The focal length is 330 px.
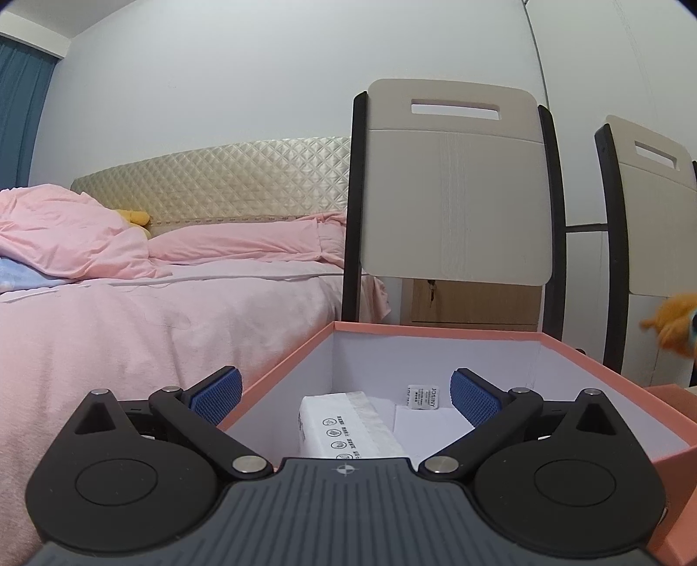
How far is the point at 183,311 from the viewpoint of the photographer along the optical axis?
0.22 m

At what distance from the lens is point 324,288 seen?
48.7 centimetres

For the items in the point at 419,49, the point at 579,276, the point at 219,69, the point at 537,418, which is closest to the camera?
the point at 537,418

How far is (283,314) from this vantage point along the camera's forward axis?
33.2 cm

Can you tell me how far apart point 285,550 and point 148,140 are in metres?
1.84

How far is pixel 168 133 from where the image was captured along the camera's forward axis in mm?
1332

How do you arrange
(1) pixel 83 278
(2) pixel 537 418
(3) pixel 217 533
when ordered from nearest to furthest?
(3) pixel 217 533, (2) pixel 537 418, (1) pixel 83 278

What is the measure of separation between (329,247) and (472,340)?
1.748 ft

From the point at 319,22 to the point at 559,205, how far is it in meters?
1.49

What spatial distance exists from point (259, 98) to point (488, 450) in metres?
1.56

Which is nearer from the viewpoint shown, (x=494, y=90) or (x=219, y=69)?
(x=494, y=90)

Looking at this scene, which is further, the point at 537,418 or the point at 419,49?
the point at 419,49

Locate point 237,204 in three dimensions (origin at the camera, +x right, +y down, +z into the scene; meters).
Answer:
(-0.436, -0.311, 1.212)

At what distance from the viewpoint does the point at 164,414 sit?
2.96 inches

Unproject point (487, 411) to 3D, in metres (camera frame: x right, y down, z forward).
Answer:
(0.050, 0.046, 0.104)

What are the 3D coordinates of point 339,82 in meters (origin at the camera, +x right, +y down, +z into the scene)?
(-0.038, -0.876, 1.232)

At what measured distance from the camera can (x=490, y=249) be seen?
0.43 m

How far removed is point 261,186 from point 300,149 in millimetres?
209

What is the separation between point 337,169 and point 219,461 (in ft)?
4.00

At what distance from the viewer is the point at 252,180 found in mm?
1206

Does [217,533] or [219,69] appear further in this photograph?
[219,69]

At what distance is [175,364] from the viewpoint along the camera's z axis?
0.17m

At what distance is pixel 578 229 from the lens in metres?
1.01
